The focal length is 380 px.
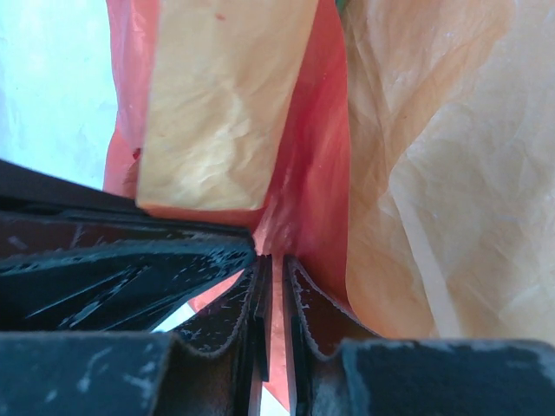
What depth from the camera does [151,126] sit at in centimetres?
9.4

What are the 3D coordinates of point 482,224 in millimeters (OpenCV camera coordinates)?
(60, 5, 108)

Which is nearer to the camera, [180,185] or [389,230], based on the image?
[180,185]

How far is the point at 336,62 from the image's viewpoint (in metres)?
0.12

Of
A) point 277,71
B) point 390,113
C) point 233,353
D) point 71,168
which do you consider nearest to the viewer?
point 233,353

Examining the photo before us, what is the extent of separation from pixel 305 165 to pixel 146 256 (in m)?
0.06

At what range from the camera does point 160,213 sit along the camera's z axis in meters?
0.11

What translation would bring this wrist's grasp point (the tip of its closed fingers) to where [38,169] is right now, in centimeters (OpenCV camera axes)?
(-17.4, -5.0, 12.7)

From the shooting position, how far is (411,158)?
4.62 inches

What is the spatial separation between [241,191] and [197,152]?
1.8 centimetres

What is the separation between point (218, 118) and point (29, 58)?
239 millimetres

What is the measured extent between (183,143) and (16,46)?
25.5 cm

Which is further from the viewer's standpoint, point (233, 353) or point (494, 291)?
point (494, 291)

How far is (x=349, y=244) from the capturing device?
0.13 metres

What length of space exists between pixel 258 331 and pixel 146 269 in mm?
36

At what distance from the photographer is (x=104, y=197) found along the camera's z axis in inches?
4.15

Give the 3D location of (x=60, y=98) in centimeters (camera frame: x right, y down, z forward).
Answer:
(-13.9, -7.0, 24.2)

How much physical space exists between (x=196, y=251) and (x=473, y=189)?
83 mm

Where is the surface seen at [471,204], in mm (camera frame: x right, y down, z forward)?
(57, -1, 109)

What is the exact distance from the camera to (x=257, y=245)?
0.15 m

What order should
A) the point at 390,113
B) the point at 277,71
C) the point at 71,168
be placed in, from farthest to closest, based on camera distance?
1. the point at 71,168
2. the point at 390,113
3. the point at 277,71

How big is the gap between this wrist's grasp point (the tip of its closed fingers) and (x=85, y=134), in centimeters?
15.7

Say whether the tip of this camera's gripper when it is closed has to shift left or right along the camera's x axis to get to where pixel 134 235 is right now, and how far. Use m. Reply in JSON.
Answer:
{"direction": "left", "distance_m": 0.037}

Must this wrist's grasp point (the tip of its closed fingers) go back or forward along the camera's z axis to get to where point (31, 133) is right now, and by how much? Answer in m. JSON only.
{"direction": "forward", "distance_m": 0.125}

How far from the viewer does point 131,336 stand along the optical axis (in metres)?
0.03

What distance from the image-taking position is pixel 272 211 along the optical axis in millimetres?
148
